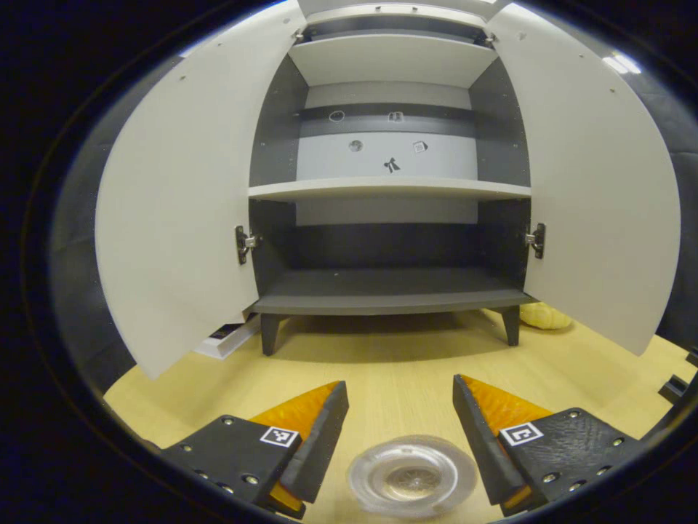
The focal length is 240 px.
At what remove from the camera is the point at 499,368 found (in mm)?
295

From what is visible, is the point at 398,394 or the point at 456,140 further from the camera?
the point at 456,140

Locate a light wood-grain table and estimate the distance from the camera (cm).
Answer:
(393, 364), 36.5 cm

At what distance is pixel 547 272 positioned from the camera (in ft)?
0.833

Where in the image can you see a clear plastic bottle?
(412, 476)

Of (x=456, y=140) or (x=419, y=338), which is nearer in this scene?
(x=419, y=338)

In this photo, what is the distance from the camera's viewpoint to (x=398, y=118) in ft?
1.752

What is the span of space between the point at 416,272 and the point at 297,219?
34.7cm

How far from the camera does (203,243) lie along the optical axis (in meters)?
0.261

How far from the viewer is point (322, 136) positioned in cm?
57.6

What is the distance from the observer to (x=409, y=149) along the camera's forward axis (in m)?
0.551

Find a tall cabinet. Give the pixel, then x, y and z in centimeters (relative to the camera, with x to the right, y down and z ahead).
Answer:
(393,181), at (5.9, -13.0, 30.6)

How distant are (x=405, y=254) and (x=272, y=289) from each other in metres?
0.341

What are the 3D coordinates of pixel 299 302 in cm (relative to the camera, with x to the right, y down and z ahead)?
(-8.0, 7.2, 36.3)

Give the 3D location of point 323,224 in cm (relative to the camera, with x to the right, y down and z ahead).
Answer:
(-6.9, -11.0, 59.6)

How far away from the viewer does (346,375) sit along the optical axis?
0.347 m

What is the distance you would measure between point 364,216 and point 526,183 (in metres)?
0.389

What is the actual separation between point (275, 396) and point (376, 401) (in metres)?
0.160

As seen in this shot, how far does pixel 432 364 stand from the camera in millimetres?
347
